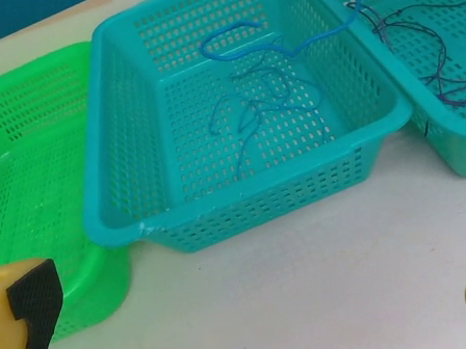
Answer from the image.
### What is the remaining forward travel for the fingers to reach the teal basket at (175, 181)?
around 300 mm

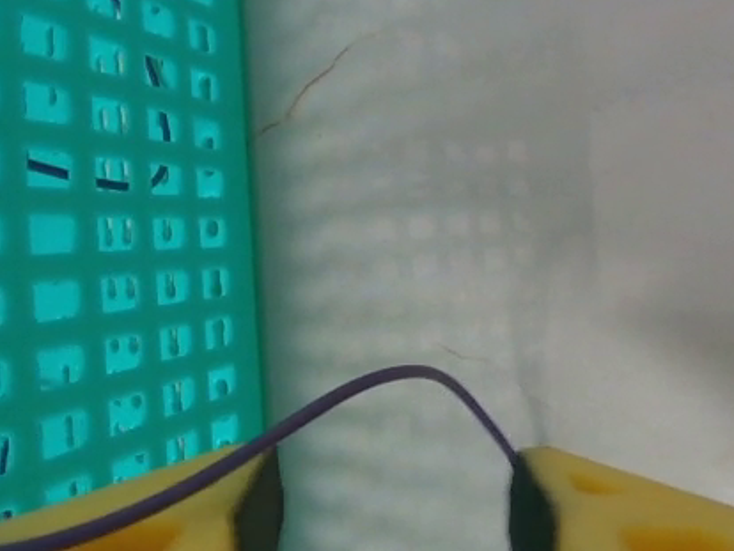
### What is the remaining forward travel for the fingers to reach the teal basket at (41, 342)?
around 16 mm

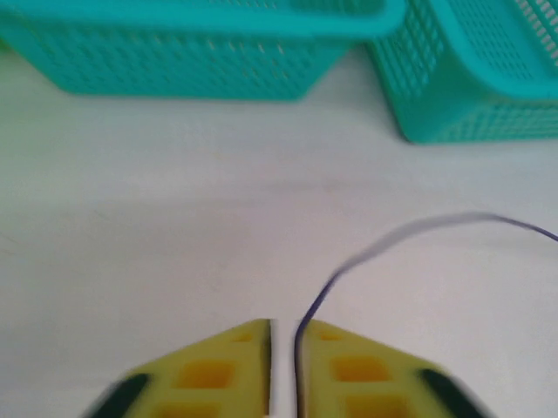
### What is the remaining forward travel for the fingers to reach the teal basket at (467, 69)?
around 123 mm

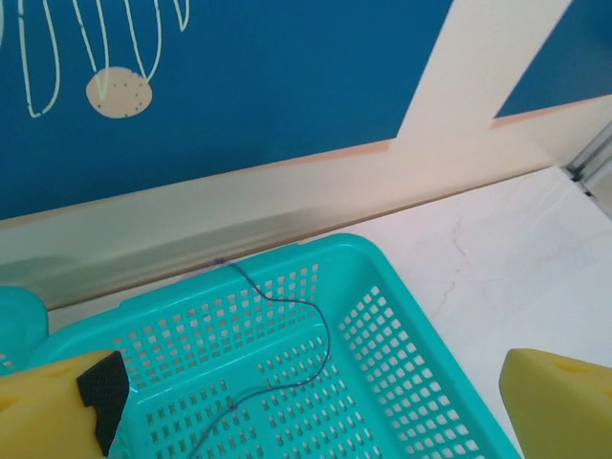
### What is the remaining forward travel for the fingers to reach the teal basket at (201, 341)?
around 166 mm

